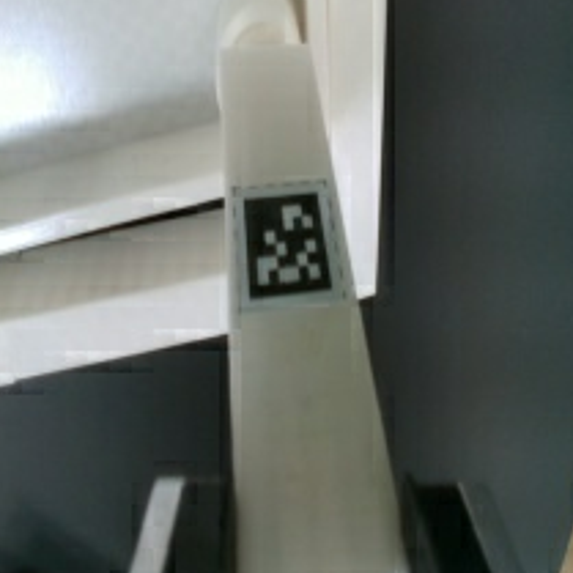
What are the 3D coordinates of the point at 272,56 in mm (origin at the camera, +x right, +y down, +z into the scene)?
(-4, -34, 112)

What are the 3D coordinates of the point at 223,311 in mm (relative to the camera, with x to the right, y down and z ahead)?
(-29, 6, 200)

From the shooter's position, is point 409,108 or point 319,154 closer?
point 319,154

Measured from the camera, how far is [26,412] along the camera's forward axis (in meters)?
0.26

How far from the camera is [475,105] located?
20.6 centimetres

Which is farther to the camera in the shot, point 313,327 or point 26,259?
point 26,259

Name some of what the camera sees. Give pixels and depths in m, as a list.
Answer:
- tagged leg [294, 281]: 0.089 m

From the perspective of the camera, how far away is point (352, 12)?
15.7 centimetres

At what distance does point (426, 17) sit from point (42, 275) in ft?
0.61

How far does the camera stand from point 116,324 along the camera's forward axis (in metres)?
0.20

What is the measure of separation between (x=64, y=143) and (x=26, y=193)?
2.0 centimetres

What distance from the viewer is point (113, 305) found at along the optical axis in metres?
0.20

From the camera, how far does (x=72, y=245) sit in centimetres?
21.0

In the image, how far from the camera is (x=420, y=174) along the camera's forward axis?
217 mm

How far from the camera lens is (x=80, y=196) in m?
0.18

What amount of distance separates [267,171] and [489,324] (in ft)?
0.68

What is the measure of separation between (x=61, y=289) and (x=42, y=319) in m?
0.01

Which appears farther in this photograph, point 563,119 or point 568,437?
point 568,437
